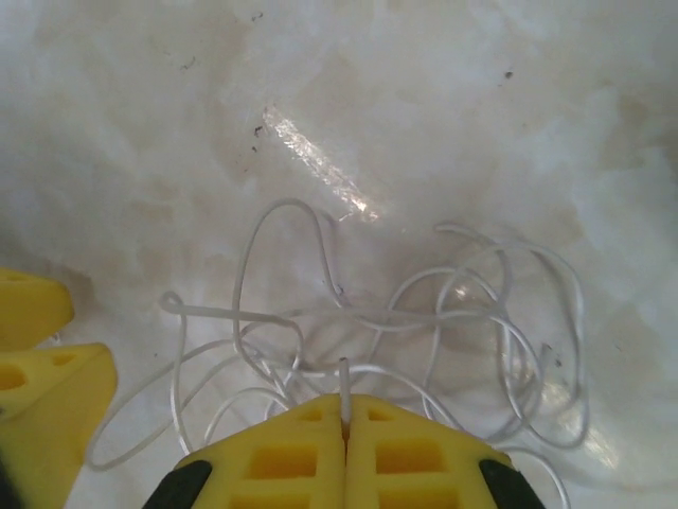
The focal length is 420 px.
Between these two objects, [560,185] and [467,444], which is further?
[560,185]

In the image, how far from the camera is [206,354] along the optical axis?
0.144 meters

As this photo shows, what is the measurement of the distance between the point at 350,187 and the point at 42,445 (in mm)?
102

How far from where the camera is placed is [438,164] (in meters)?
0.129

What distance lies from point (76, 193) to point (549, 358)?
16.9 centimetres

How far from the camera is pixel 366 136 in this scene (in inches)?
5.19

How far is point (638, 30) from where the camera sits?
11.8 cm

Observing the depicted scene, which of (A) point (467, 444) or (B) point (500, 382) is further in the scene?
(B) point (500, 382)

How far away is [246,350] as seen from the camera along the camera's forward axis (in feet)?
0.466

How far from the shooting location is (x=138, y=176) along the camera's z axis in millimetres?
145

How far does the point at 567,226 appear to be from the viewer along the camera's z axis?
12.4 cm

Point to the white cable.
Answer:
[392,318]

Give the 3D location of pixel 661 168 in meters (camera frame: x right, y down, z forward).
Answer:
(0.093, -0.026, 0.119)

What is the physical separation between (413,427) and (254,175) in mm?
96

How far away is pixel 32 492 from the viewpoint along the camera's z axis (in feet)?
0.284

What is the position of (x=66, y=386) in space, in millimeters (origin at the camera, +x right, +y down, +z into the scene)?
(-63, 29, 95)

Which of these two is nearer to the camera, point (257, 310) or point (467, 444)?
point (467, 444)

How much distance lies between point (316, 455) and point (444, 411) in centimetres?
7.6
